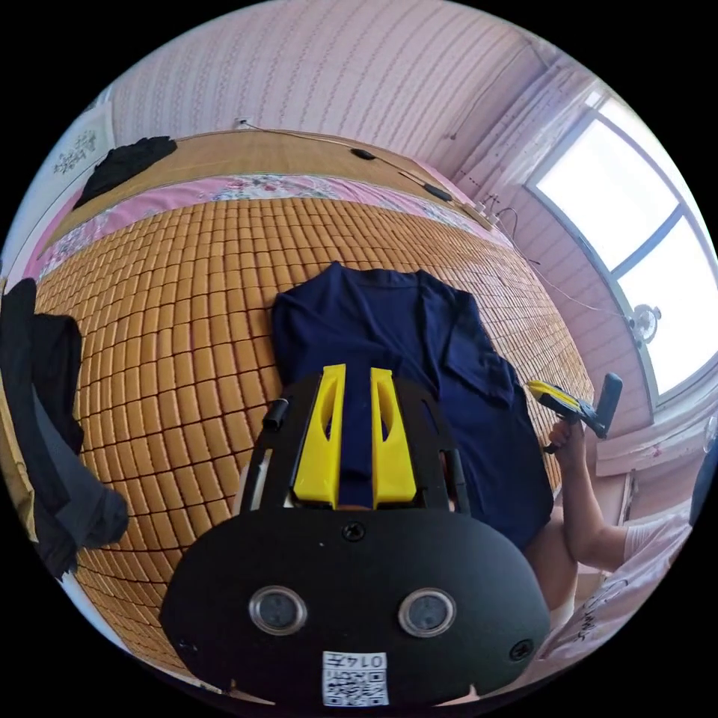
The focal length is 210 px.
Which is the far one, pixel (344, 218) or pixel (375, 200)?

pixel (375, 200)

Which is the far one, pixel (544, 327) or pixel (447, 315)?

pixel (544, 327)

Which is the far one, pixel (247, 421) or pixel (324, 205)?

pixel (324, 205)

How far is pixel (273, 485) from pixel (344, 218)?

56.9 centimeters

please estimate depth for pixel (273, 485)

6.0 centimeters

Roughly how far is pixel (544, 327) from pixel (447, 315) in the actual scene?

66.3 centimeters

